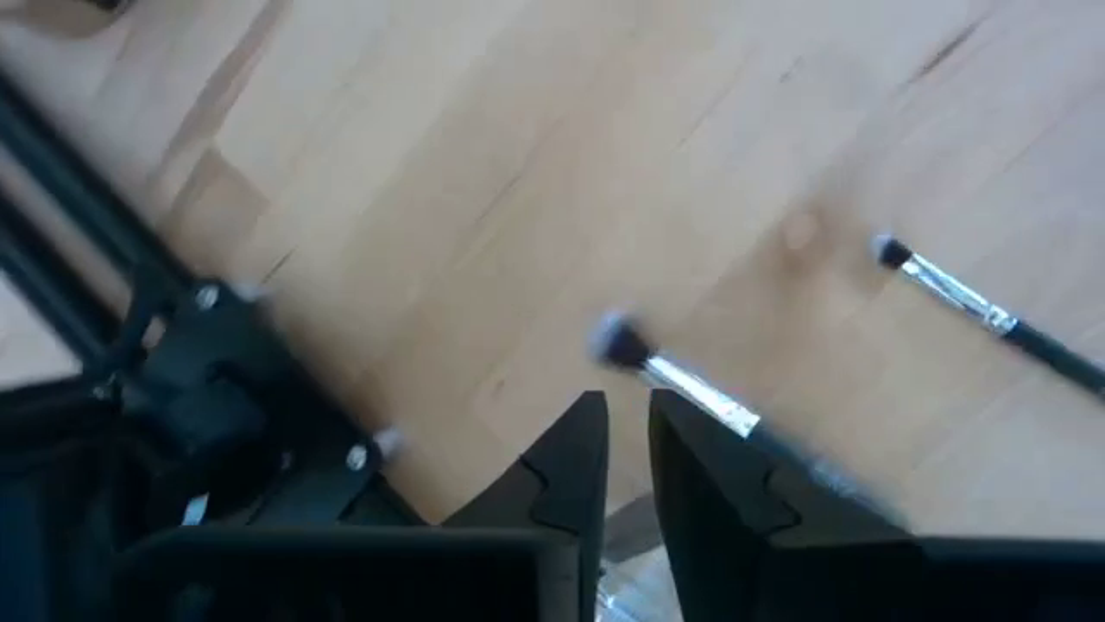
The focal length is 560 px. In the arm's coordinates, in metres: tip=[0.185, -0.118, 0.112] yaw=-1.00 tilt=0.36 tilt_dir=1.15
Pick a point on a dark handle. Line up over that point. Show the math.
Dark handle: at (1026, 337)
Where the gripper would land: (645, 348)
Error right in the picture ≈ 0.133 m
Error up in the picture ≈ 0.007 m
Picture right, in the arm's axes = (cos(yaw), sin(yaw)) = (cos(-1.00), sin(-1.00)) = (0.540, -0.841)
Picture up, in the arm's axes = (-sin(yaw), cos(yaw)) = (0.841, 0.540)
Move = error right · picture right + error up · picture up = 0.133 · (0.540, -0.841) + 0.007 · (0.841, 0.540) = (0.078, -0.108) m
Goal = tip + move = (0.185, -0.118) + (0.078, -0.108) = (0.263, -0.226) m
Distance to move = √(0.078² + (-0.108)²) = 0.133 m
Lined up before the move (within 0.02 m)? 0.133 ≥ 0.02, so no
